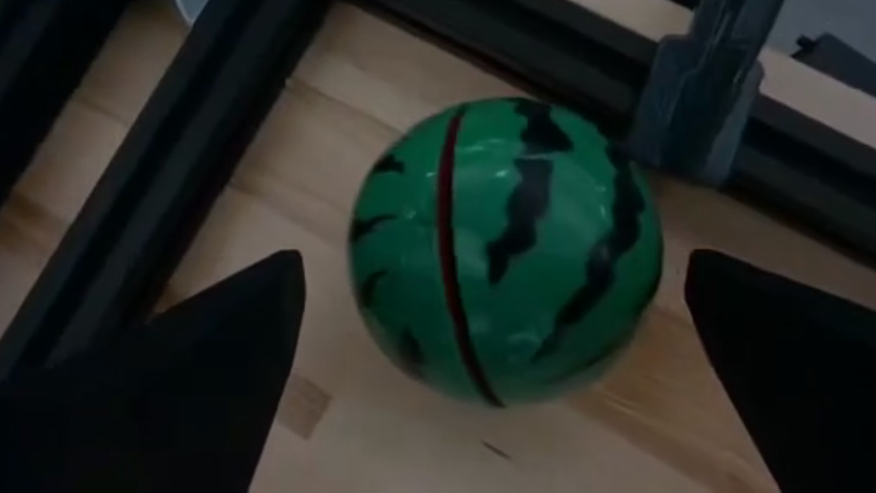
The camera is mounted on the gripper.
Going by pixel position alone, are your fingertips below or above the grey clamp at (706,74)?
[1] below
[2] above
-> 1
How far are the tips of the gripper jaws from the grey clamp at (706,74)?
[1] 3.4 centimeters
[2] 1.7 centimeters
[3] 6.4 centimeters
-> 3
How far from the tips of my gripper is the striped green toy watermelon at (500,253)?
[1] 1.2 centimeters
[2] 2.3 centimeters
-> 1
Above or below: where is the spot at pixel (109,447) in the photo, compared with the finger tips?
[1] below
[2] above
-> 1
